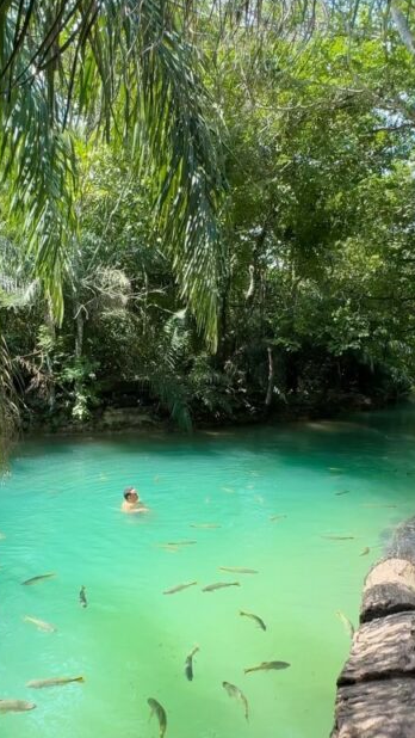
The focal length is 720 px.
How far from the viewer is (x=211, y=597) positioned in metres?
6.69

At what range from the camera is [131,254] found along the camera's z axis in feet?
51.3

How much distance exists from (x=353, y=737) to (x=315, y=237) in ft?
47.2

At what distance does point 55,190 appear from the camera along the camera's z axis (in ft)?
17.7

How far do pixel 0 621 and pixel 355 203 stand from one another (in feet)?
38.2

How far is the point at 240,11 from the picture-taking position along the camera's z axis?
4.87m

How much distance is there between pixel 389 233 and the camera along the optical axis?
47.8 ft

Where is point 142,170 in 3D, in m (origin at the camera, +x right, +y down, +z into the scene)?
(-0.48, -1.42, 5.34)

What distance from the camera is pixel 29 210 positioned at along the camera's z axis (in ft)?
17.8

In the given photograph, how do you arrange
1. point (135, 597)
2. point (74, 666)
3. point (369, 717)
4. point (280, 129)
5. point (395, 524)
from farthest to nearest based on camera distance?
point (280, 129)
point (395, 524)
point (135, 597)
point (74, 666)
point (369, 717)

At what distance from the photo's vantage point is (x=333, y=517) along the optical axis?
31.8 feet

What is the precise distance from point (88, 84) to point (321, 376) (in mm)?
17898

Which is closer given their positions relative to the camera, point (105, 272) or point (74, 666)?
point (74, 666)

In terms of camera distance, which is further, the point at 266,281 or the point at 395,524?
the point at 266,281

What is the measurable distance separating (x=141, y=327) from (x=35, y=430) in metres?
3.37

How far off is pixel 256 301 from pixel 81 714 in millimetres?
14625

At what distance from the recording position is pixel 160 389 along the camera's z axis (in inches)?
644

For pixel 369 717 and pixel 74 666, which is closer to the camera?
pixel 369 717

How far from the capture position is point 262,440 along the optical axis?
16.7 metres

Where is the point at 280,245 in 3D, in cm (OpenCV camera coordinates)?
(175, -295, 1798)

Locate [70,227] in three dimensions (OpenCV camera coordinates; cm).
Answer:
(-108, -110, 573)

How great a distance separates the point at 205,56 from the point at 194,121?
79 centimetres

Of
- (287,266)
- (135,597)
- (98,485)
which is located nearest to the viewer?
(135,597)
